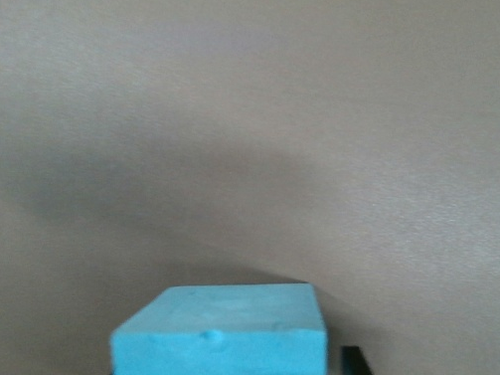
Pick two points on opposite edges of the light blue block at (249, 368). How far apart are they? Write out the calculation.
Real size ≈ 5.9 cm
Endpoints: (114, 370), (325, 368)
Size in pixels = √((325 − 114)² + (370 − 368)²) = 211 px
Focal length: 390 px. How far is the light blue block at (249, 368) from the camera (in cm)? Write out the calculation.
Depth = focal length × real size ÷ size in pixels = 390 × 5.9 ÷ 211 = 10.9 cm
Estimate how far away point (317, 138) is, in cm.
16.1
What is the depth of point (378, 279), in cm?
16.3
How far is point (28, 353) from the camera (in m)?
0.173
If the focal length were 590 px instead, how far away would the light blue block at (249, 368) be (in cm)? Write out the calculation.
Depth = focal length × real size ÷ size in pixels = 590 × 5.9 ÷ 211 = 16.5 cm
